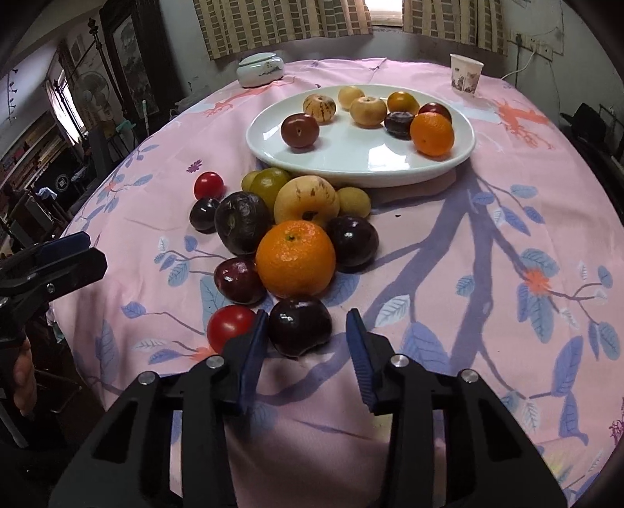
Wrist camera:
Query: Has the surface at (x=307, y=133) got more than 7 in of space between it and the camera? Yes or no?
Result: yes
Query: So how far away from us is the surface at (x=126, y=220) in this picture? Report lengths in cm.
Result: Roughly 24.5 cm from the viewpoint.
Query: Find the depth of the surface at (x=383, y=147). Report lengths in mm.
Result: Approximately 227 mm.
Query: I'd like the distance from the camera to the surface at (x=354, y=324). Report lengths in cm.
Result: 10.4 cm, roughly.
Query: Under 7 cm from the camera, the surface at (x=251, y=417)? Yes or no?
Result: no
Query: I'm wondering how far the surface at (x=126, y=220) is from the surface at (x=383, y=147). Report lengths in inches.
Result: Best guess: 12.8 in.
